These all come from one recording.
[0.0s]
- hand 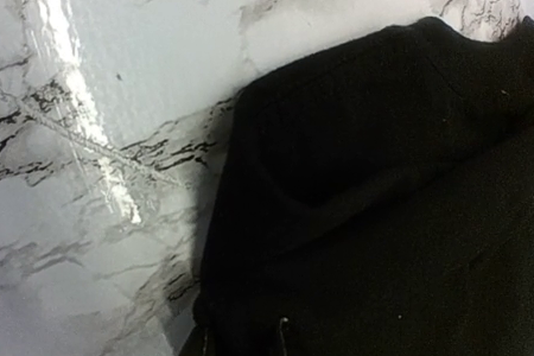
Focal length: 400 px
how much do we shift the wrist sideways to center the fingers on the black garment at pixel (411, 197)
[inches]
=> 2.4 to the right
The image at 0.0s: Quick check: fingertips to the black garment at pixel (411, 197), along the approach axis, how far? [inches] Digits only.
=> 2.0
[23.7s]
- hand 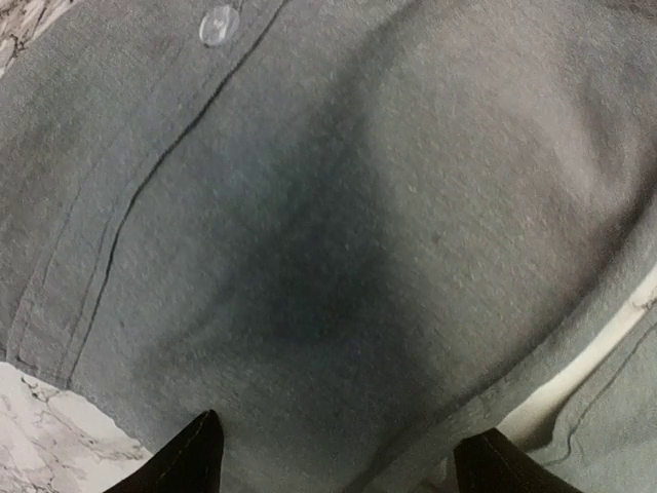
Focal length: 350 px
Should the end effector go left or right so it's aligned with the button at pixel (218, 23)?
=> left
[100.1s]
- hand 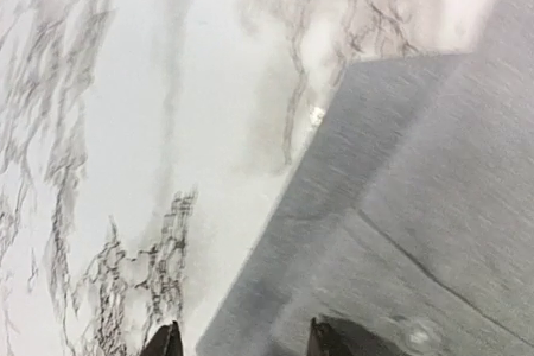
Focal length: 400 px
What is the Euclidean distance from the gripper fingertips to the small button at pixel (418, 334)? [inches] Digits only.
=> 1.7
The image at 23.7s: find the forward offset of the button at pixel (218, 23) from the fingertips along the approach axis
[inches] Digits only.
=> 2.0
